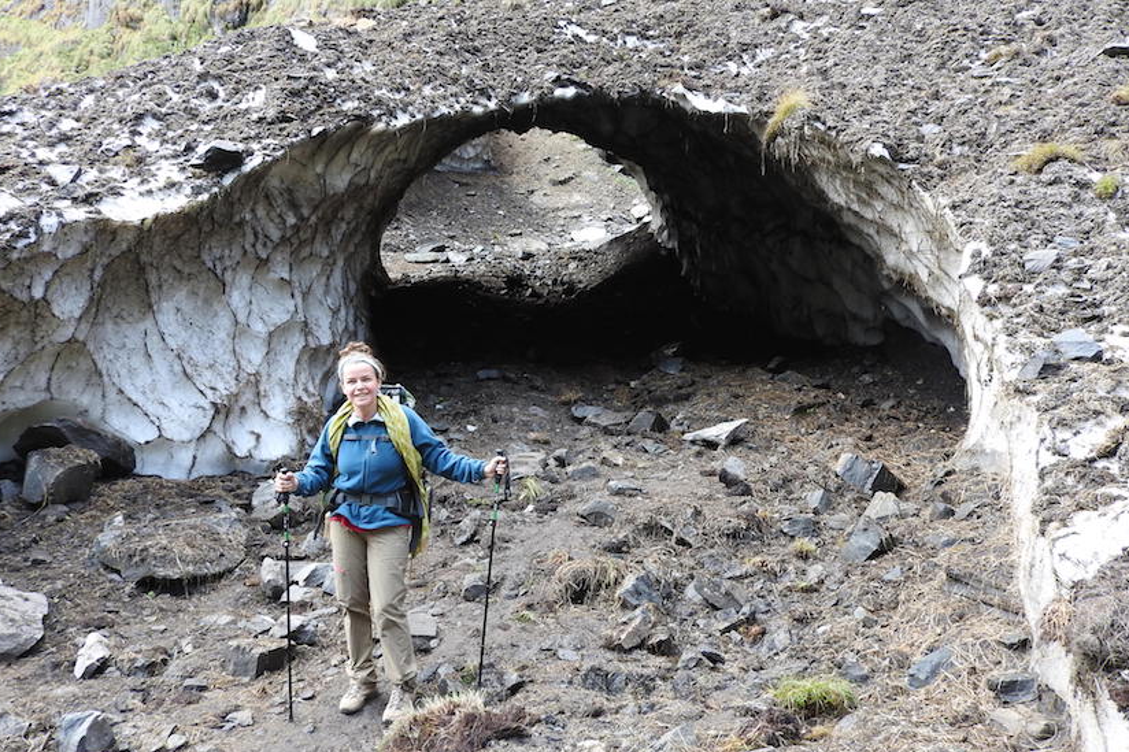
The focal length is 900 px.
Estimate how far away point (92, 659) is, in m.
5.22
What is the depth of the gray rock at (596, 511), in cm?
707.2
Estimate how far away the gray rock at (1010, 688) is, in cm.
405.1
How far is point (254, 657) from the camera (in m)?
5.21
